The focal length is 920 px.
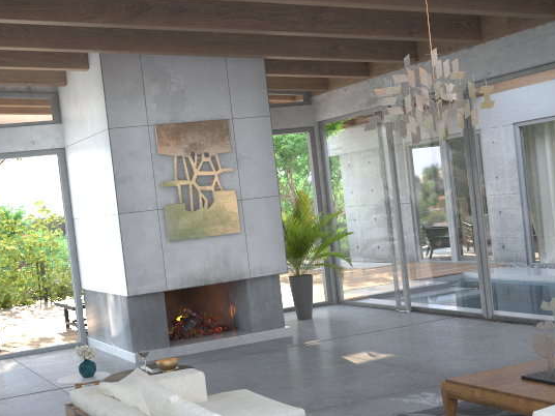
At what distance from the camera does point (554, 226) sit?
32.5 feet

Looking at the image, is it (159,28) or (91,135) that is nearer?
(159,28)

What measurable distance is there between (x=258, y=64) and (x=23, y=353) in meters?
4.82

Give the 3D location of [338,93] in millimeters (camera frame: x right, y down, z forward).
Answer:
(840, -1608, 13133)

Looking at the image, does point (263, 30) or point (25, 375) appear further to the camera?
point (25, 375)

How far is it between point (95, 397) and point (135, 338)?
14.8ft

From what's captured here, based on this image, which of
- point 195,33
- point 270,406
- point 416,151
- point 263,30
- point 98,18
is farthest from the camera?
point 416,151

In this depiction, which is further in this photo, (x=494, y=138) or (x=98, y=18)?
(x=494, y=138)

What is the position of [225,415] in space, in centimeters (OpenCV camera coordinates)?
(-34, 137, 602)

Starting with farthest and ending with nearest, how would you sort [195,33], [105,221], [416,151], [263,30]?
[416,151]
[105,221]
[195,33]
[263,30]

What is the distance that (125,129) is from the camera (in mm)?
10336

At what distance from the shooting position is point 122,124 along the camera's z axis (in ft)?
33.9

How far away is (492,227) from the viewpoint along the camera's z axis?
10.8m

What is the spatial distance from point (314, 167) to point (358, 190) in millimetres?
1032

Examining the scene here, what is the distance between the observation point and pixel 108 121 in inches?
403

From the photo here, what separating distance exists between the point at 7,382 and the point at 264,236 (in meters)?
3.44

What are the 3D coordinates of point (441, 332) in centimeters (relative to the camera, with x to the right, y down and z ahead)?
(180, 138, 1035)

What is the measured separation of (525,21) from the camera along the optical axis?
384 inches

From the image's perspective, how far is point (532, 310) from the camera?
10.3 metres

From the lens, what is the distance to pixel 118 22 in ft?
27.9

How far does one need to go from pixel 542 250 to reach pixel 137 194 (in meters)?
4.45

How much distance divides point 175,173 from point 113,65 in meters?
1.41

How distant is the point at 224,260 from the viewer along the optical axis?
10.8 metres
